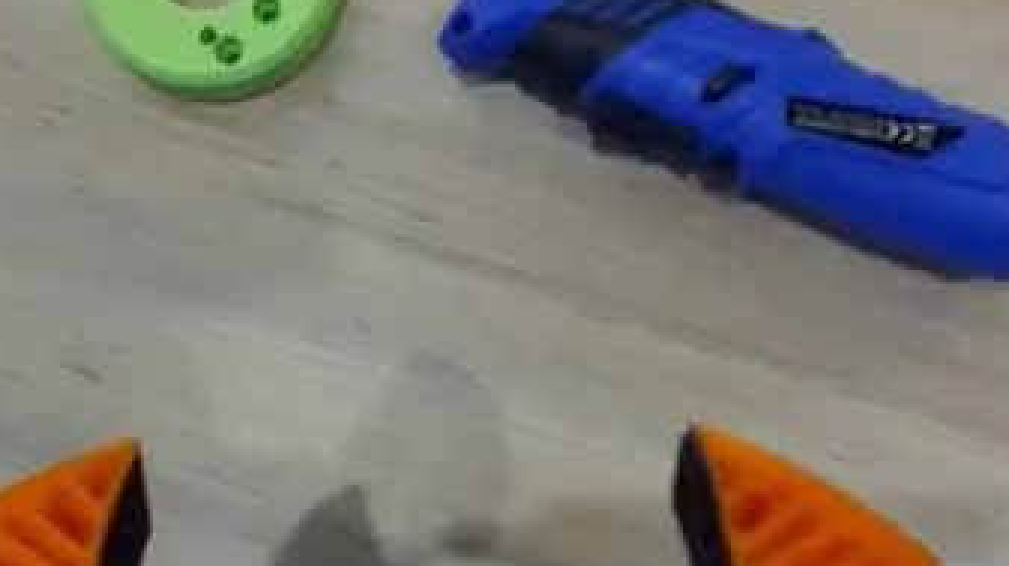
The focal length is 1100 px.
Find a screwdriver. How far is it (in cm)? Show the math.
Location: (720, 94)
Opposite edges: (773, 206), (833, 46)
Size in pixels = sqrt((833 - 773)**2 + (206 - 46)**2) = 171 px
Real size ~ 5.0 cm
Depth = focal length * real size / size in pixels = 1100 * 5.0 / 171 = 32.2 cm
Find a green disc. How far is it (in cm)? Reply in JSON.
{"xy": [223, 52], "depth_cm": 37.1}
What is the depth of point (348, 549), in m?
0.368
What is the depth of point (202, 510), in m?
0.373
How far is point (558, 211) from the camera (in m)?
0.373
